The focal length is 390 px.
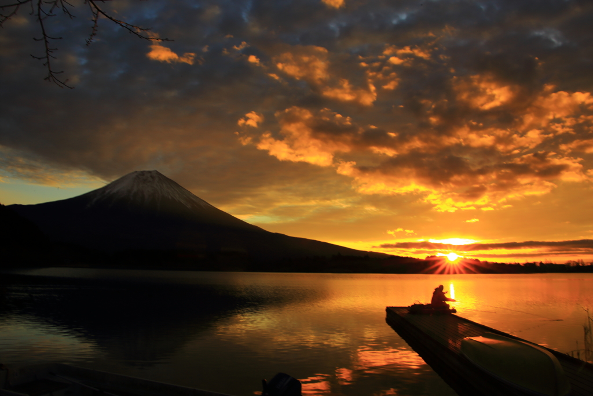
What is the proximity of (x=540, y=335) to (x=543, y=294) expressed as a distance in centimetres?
4641

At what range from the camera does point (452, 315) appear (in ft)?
79.8

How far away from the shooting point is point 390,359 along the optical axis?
17.6 metres

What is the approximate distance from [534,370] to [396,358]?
331 inches

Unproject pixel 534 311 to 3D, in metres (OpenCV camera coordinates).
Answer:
(23.63, 11.26, 38.47)

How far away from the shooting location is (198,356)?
17.1 meters

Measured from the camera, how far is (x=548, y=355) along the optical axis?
10.3 meters

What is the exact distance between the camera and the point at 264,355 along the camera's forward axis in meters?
17.6

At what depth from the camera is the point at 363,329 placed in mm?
26016

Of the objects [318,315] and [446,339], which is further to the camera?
[318,315]

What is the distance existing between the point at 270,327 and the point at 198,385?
12.8 meters

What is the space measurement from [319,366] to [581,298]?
56.8 metres

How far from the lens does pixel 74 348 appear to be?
703 inches

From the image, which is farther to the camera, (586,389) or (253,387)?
(253,387)

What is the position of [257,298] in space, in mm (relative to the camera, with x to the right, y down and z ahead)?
(-4803, 12495, 48375)

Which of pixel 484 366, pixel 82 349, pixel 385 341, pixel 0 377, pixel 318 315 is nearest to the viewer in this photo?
pixel 0 377

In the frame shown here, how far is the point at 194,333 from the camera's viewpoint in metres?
22.9

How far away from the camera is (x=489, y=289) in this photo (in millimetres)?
79812

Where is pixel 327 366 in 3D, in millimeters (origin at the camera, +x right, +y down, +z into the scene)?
(1274, 6928, 15945)

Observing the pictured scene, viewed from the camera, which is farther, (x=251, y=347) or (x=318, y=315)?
(x=318, y=315)

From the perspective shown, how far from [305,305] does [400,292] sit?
30.4m

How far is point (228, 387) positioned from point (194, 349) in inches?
244

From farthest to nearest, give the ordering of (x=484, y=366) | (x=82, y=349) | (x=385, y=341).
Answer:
1. (x=385, y=341)
2. (x=82, y=349)
3. (x=484, y=366)
